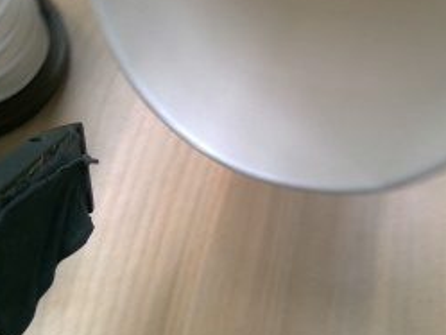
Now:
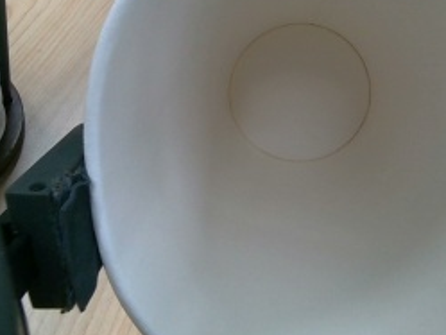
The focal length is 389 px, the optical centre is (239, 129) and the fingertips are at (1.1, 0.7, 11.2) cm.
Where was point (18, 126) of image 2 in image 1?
[62, 40]
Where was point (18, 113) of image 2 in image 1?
[60, 26]
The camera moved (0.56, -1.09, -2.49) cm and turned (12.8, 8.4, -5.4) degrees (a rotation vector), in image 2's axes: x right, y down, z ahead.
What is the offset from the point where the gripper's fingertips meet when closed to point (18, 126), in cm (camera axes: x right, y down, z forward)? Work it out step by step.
In image 1: (62, 40)
Lens distortion: small
With the camera's turn undone = (62, 40) rotated by (-12.8, -8.4, 5.4) degrees = (1, 105)
Shift in y = 105 − 126 = -21 px
Pixels from centre = 105 − 129 = -24 px
Depth = (focal length × move down − pixels from centre × move ahead) / shift = (389 × (-1.09) − (-24) × (-2.49)) / (-21) = (-424.01 − 59.76) / (-21) = -483.77 / (-21) = 23.0 cm
Right of the camera = (x − centre x) × depth / focal length = (18 − 239) × 23.0 / 389 = -13.1 cm
Down from the camera = (y − centre y) × depth / focal length = (126 − 129) × 23.0 / 389 = -0.2 cm
From the fingertips = (right, down, depth) − fingertips = (-13.1, -0.2, 23.0) − (1.1, 0.7, 11.2) = (-14.2, -0.9, 11.8) cm
Between the fingers? no
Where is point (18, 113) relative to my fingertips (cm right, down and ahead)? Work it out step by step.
In image 1: (60, 26)
Lens distortion: small
With the camera's turn undone = (60, 26) rotated by (-12.8, -8.4, 5.4) degrees = (1, 91)
Shift in y = 91 − 113 = -22 px
Pixels from centre = 91 − 129 = -38 px
Depth = (focal length × move down − pixels from centre × move ahead) / shift = (389 × (-1.09) − (-38) × (-2.49)) / (-22) = (-424.01 − 94.62) / (-22) = -518.63 / (-22) = 23.6 cm
Right of the camera = (x − centre x) × depth / focal length = (18 − 239) × 23.6 / 389 = -13.4 cm
Down from the camera = (y − centre y) × depth / focal length = (113 − 129) × 23.6 / 389 = -1.0 cm
From the fingertips = (right, down, depth) − fingertips = (-13.4, -1.0, 23.6) − (1.1, 0.7, 11.2) = (-14.5, -1.7, 12.4) cm
Between the fingers? no
